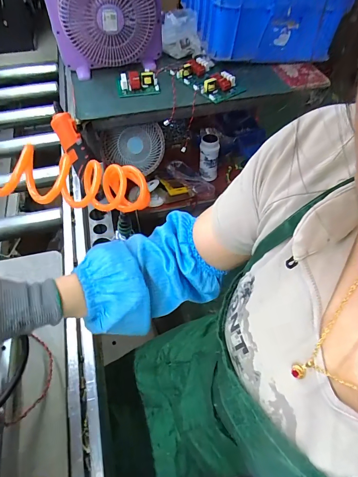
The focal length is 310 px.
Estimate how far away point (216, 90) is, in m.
0.86
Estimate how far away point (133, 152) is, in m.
0.95
